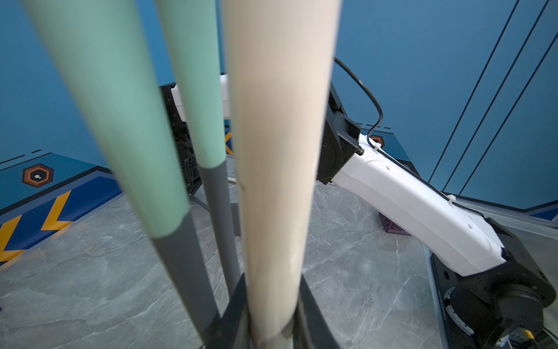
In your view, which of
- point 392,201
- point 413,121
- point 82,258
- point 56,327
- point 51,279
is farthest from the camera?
point 413,121

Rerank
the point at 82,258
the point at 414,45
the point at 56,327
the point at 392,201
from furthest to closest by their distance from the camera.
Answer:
the point at 414,45 > the point at 82,258 > the point at 56,327 > the point at 392,201

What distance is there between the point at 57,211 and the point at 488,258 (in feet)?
2.532

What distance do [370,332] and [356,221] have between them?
0.212m

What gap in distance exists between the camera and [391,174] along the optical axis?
225 mm

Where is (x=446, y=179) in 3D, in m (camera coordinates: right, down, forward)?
(0.454, 0.020, 0.508)

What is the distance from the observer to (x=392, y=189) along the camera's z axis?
23.0 cm

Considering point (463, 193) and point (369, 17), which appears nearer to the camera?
point (369, 17)

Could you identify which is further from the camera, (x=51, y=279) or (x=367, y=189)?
(x=51, y=279)

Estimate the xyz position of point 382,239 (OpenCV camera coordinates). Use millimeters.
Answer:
(233, 137, 415)

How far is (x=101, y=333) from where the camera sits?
282mm

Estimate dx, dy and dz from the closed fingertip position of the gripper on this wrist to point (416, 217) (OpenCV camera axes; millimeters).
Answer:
(172, 2, 140)

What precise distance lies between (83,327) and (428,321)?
20.31 inches

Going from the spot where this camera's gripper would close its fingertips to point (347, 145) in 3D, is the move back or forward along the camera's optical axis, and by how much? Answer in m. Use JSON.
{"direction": "forward", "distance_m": 0.125}

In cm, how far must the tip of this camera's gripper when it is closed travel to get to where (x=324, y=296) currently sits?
28.4

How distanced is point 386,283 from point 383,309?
4.6 cm

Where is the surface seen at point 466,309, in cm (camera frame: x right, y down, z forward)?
(27.4, 18.2, 27.5)

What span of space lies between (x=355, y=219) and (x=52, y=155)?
2.251 ft

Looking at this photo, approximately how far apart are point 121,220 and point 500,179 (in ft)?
2.946

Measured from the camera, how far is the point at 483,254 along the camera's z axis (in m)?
0.220

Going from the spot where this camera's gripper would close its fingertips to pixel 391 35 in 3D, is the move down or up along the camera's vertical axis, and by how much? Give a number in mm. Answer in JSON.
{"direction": "up", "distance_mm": 329}

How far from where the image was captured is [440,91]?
0.432 metres

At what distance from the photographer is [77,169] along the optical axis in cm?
46.4

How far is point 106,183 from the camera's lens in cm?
52.7

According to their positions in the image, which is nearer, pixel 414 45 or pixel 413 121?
pixel 414 45

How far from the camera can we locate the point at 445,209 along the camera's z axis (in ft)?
0.732

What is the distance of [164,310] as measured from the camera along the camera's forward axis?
30.7 cm
